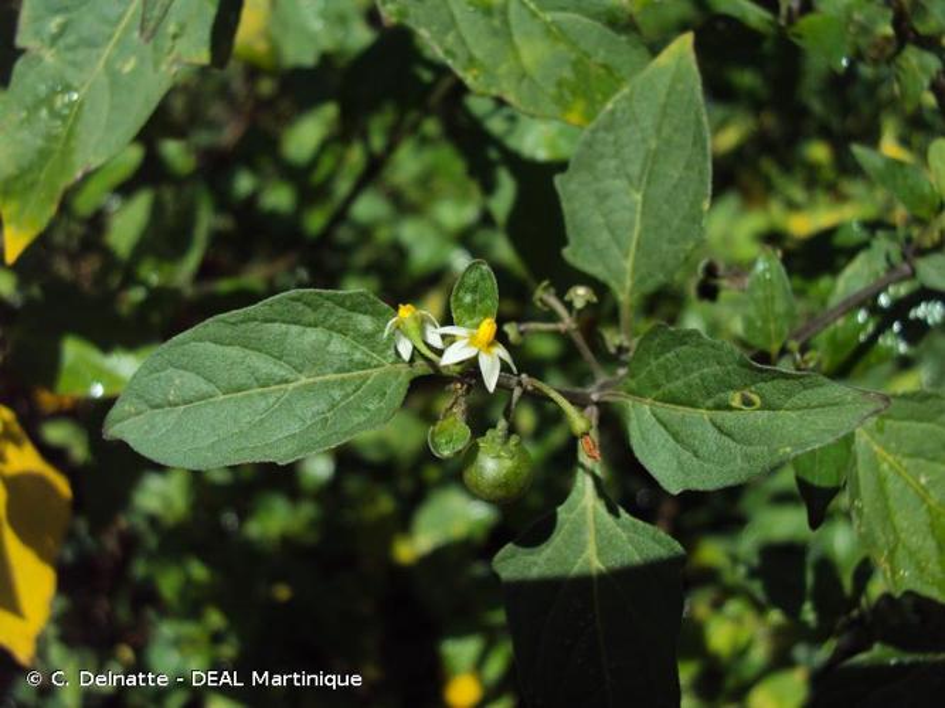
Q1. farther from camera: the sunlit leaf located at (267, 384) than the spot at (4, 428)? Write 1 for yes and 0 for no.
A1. 0

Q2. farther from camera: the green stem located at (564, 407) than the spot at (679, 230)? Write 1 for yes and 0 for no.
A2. 0

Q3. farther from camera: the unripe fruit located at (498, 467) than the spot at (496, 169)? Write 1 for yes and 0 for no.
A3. 0

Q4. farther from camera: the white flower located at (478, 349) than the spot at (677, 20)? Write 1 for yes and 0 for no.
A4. 0

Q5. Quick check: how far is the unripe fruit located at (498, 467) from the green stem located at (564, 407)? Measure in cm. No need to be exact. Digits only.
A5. 1

